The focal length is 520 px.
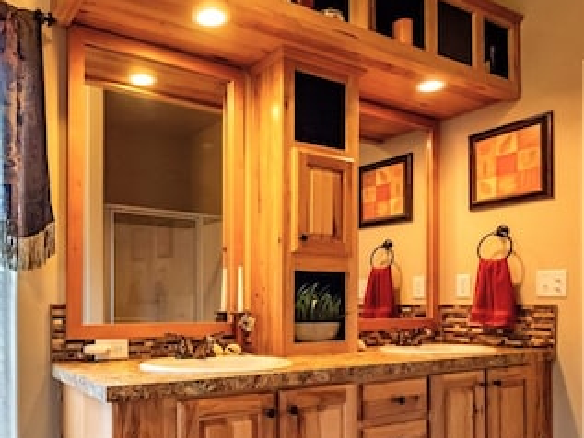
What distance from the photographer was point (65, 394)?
157cm

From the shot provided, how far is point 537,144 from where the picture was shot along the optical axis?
2.67m

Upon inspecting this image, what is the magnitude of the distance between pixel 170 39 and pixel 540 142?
173 centimetres

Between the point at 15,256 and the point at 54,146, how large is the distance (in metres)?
0.43

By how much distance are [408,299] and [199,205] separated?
1.28m

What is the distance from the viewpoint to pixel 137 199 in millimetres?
1969

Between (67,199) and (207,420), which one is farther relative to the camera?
(67,199)

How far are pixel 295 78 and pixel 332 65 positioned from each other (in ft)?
0.59

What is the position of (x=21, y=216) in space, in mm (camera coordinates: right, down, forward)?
(-883, -12, 1568)

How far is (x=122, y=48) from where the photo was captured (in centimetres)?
192

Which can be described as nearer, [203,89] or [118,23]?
[118,23]

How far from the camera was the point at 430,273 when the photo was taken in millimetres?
2866

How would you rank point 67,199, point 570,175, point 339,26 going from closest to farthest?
point 67,199 → point 339,26 → point 570,175

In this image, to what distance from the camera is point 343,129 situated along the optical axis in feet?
7.51

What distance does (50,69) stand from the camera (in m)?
1.78

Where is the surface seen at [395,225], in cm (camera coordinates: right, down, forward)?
(51, 5, 287)

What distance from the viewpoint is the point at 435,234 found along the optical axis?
2927 millimetres

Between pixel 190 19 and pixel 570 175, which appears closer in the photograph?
pixel 190 19

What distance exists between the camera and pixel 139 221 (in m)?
1.97

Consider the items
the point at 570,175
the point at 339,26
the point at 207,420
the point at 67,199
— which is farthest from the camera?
the point at 570,175

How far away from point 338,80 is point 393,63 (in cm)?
23

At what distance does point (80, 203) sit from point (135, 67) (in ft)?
1.91

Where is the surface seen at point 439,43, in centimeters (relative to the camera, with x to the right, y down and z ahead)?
(60, -74, 251)
